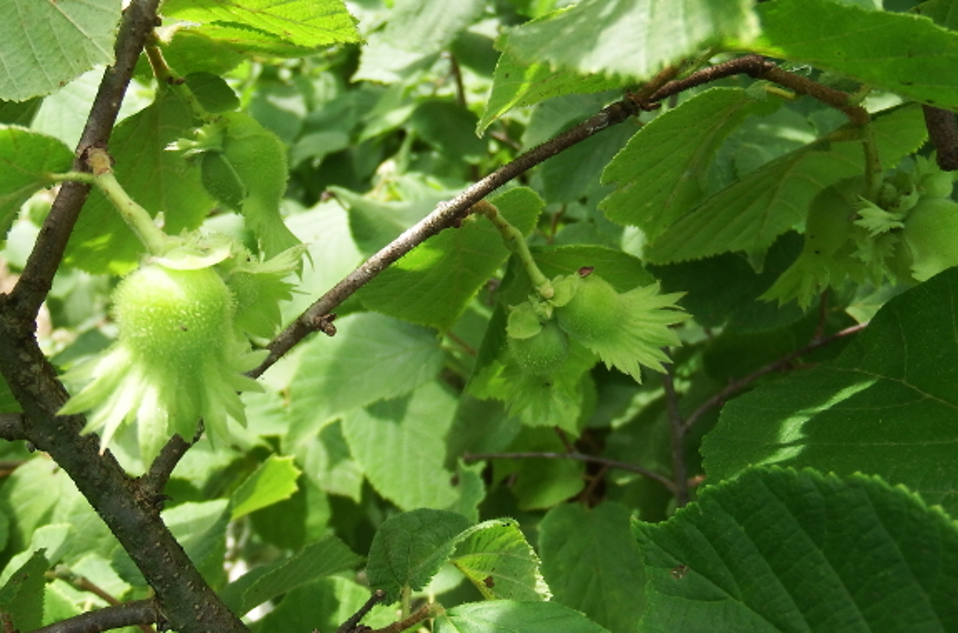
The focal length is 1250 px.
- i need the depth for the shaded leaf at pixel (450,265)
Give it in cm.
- 26.0cm
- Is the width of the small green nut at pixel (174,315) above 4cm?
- no
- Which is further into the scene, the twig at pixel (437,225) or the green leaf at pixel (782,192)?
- the green leaf
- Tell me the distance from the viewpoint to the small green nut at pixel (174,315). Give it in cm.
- 18.9cm
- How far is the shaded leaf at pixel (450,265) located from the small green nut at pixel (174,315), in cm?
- 8.2cm
